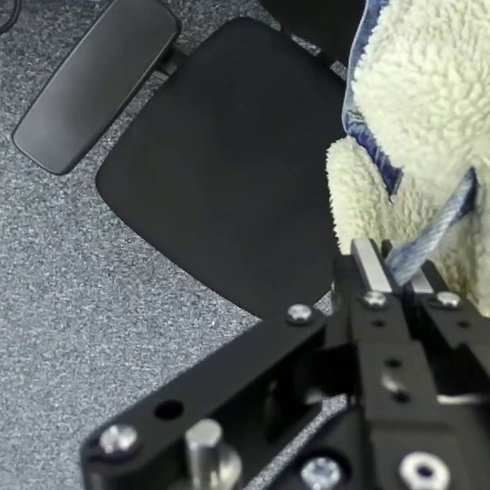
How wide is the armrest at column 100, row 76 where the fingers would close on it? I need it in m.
0.081
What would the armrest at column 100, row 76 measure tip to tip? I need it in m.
0.237
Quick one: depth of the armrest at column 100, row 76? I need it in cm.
60.1
